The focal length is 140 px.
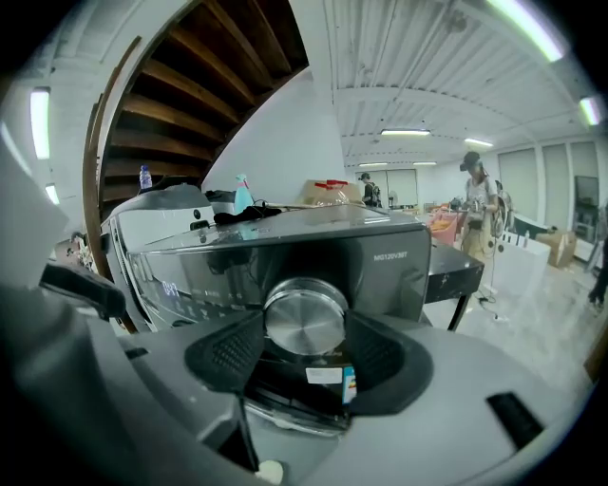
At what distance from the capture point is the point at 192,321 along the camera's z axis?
14.2 cm

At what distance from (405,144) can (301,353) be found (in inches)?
227.45

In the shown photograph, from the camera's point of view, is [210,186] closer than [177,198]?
No

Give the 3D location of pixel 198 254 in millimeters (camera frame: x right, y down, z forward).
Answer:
(-101, 15, 119)

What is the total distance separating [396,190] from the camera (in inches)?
214.14

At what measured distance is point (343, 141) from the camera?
3.694 m

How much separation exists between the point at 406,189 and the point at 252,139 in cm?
650.2

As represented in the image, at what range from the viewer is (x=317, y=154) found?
1.452m

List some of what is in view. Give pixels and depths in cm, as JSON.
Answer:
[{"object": "small white model label", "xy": [389, 255], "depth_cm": 9.5}, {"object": "dark control panel", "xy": [313, 252], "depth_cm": 10.2}, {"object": "round metal dial", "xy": [304, 318], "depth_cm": 9.2}]

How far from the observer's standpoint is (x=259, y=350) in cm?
8.2

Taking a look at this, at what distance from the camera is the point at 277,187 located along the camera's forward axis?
154.1 centimetres

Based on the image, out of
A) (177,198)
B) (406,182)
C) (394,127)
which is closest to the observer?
(177,198)

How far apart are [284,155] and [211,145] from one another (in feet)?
2.978

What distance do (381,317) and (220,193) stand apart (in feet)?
4.481

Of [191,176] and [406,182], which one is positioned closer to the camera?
[191,176]

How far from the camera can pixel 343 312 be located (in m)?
0.103

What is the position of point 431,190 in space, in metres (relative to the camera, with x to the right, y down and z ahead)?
(5.618, -2.170, 4.876)

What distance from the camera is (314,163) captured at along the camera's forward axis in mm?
1478
